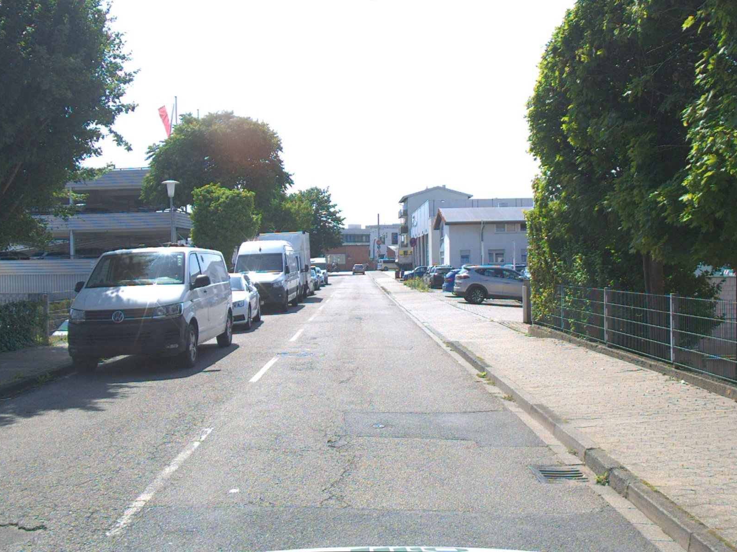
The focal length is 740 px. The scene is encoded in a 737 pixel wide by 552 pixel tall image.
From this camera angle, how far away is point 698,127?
27.4 feet

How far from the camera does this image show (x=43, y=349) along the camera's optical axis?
14.4 metres

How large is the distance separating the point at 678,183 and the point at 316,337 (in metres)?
9.57

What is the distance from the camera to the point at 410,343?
15.8m

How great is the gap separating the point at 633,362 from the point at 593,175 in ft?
12.0

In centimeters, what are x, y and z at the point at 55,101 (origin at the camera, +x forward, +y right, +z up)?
(1357, -571, 304)

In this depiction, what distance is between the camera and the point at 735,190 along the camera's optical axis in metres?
8.28

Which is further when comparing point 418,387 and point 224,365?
point 224,365

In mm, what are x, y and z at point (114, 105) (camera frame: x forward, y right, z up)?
(14789, -5062, 3242)

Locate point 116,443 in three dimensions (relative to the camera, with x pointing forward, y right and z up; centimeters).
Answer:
(676, -229, -145)

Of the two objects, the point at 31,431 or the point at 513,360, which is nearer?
the point at 31,431

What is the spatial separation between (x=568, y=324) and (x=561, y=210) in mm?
2176

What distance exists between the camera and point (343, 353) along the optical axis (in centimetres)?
1390

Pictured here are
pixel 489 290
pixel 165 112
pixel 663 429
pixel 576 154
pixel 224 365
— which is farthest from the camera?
pixel 165 112

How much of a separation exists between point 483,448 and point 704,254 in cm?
474

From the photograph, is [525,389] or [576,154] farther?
[576,154]

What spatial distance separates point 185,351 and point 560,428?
21.5 ft

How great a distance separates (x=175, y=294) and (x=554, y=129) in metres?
7.40

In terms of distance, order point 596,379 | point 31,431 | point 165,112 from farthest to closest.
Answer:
1. point 165,112
2. point 596,379
3. point 31,431

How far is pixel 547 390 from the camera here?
8.89 m

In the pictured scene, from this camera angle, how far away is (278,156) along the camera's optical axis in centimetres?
5258

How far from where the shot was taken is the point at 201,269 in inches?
528

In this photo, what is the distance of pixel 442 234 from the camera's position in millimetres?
78024
